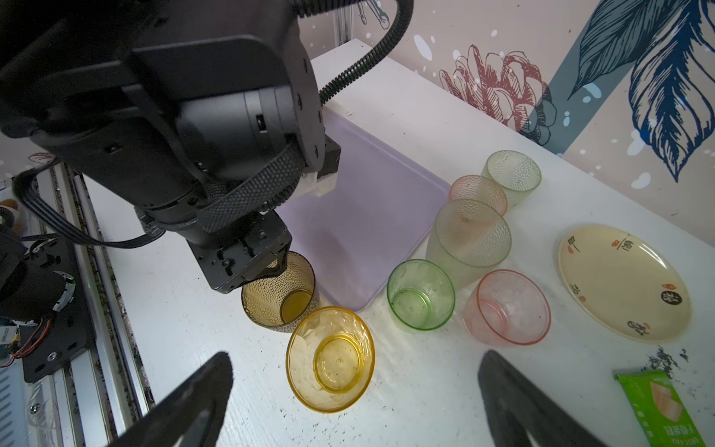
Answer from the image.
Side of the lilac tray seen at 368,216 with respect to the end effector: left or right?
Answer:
right
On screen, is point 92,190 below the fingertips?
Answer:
no
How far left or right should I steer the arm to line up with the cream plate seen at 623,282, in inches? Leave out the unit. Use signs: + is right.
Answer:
14.7
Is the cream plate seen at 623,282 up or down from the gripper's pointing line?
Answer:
down
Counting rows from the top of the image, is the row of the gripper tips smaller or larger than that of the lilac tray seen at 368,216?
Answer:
larger
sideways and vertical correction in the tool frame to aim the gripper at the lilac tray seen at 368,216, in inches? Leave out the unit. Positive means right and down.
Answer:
[0.9, 3.7]
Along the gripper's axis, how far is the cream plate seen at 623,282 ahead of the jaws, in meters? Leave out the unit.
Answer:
0.207
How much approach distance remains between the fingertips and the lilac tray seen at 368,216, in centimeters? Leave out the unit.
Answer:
30.9
